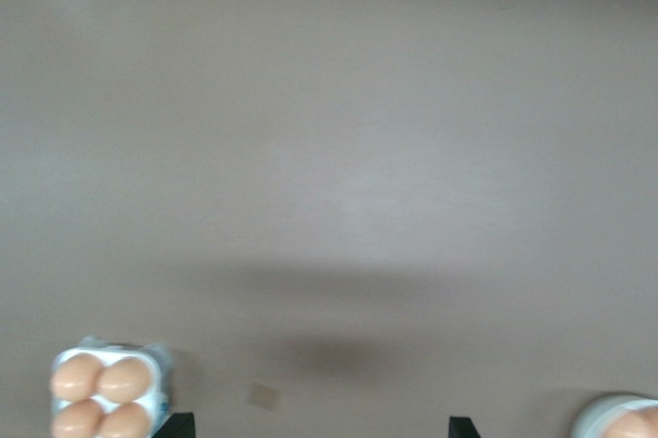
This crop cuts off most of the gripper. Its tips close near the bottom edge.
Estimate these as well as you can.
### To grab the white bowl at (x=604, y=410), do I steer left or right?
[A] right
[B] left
A

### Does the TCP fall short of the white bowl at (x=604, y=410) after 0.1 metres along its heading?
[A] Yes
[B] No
A

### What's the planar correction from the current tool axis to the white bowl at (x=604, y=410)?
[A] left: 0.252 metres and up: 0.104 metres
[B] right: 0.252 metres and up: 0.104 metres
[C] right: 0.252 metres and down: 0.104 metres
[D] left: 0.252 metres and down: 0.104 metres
C

